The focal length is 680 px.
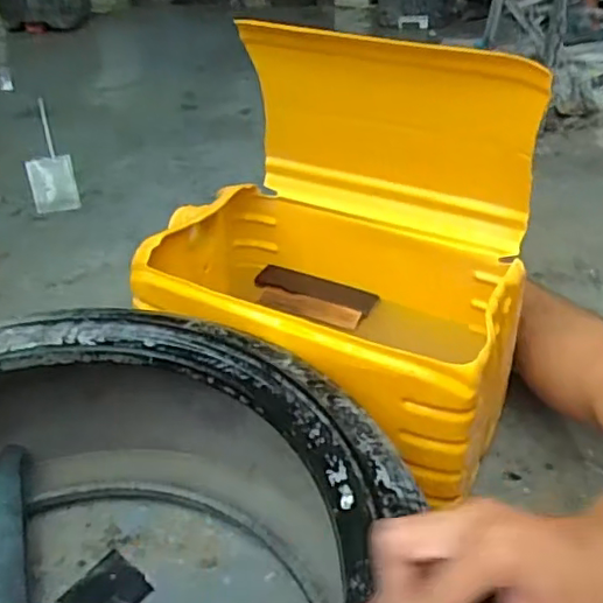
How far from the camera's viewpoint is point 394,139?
761 millimetres

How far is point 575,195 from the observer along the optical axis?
4.286 ft

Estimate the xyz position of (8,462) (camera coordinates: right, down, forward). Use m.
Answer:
(-0.311, 0.171, 0.745)

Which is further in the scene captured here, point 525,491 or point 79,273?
point 79,273

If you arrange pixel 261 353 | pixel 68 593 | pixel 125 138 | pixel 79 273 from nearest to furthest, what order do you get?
pixel 261 353 < pixel 68 593 < pixel 79 273 < pixel 125 138

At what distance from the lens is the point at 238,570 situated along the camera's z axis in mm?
697

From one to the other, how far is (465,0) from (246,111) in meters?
1.108

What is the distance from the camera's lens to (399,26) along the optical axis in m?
2.273

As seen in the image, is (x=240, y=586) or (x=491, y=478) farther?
(x=491, y=478)

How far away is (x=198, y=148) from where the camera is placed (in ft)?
4.960

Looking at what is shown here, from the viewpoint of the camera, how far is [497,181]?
2.385ft

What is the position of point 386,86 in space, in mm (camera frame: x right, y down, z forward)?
(91, -231, 720)

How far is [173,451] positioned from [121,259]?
46.8 centimetres

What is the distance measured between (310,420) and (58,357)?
247 millimetres

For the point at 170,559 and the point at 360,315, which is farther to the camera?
the point at 360,315

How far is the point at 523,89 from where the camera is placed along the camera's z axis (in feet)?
2.088

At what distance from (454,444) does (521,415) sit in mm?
263

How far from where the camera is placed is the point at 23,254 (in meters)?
1.155

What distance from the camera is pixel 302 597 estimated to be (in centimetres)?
66.5

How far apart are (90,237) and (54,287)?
0.124 m

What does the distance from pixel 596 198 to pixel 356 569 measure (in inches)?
42.25

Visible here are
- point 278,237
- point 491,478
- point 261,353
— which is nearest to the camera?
point 261,353

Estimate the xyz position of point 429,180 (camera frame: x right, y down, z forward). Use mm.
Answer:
(147, -139, 770)
